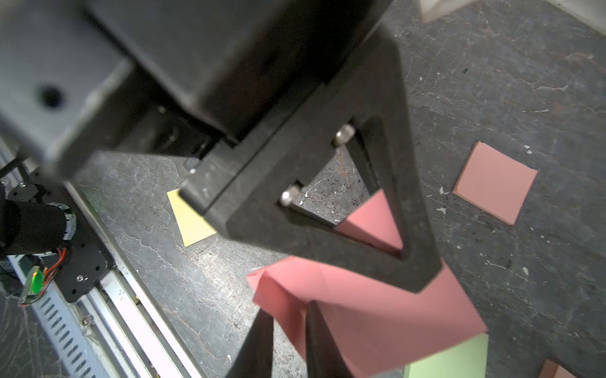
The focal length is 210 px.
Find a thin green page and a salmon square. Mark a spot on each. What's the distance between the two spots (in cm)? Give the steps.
Thin green page: pixel (461, 361), depth ≈ 24.0 cm
Salmon square: pixel (495, 179), depth ≈ 28.0 cm
Gap across the image ≈ 20.9 cm
Depth gap = 28.0 − 24.0 = 4.0 cm
Distance = √(gap across the image² + depth gap²) = √(20.9² + 4.0²) = 21.3 cm
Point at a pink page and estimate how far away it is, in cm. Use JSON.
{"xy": [390, 326], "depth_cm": 8.8}
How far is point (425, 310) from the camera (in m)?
0.087
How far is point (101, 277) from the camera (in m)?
0.293
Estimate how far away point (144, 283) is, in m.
0.293
